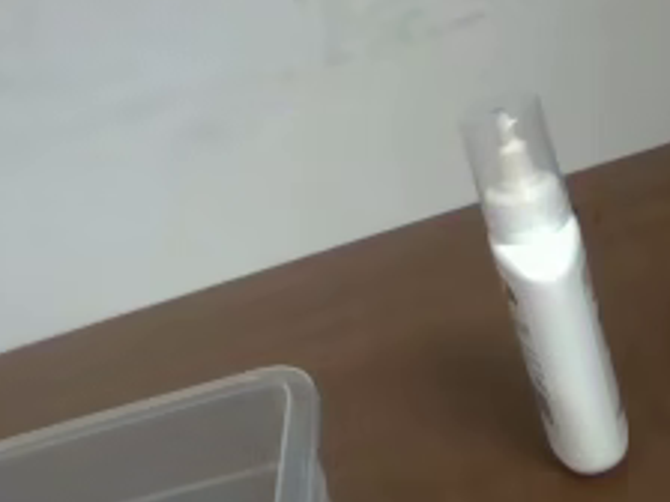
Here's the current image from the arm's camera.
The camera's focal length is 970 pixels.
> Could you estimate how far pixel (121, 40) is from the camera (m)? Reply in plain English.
It's 0.601 meters away.
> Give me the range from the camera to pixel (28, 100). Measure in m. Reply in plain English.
Its depth is about 0.615 meters.
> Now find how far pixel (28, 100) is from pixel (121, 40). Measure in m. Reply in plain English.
0.069 meters
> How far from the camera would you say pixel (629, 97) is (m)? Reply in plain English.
That's 0.614 meters.
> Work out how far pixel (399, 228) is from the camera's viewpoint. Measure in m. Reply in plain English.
Somewhere near 0.642 meters.
